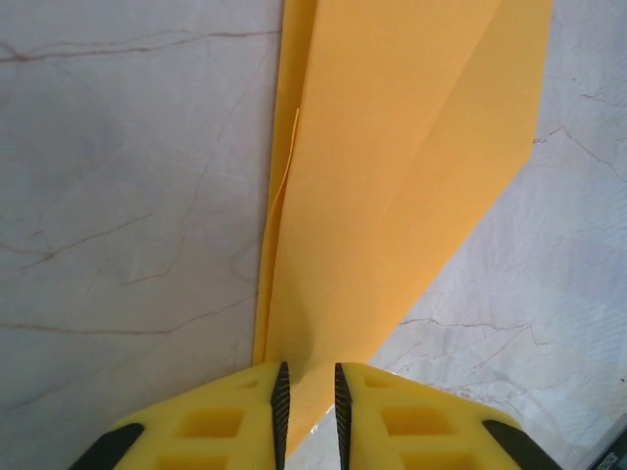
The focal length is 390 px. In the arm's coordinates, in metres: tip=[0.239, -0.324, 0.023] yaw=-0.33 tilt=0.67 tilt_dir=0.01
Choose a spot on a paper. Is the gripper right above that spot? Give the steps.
Paper: at (392, 196)
Where the gripper would land: (300, 373)
Error right in the image ≈ 0.029 m
Error up in the image ≈ 0.042 m
Image right, in the arm's axes = (cos(yaw), sin(yaw)) = (cos(-0.33), sin(-0.33)) = (0.946, -0.324)
Image up, in the arm's axes = (-sin(yaw), cos(yaw)) = (0.324, 0.946)
Move = error right * image right + error up * image up = 0.029 * (0.946, -0.324) + 0.042 * (0.324, 0.946) = (0.041, 0.030) m
Goal = tip + move = (0.239, -0.324) + (0.041, 0.030) = (0.280, -0.294) m
Distance to move = sqrt(0.041^2 + 0.030^2) = 0.051 m
Lined up (within 0.02 m)? 0.051 >= 0.02, so no
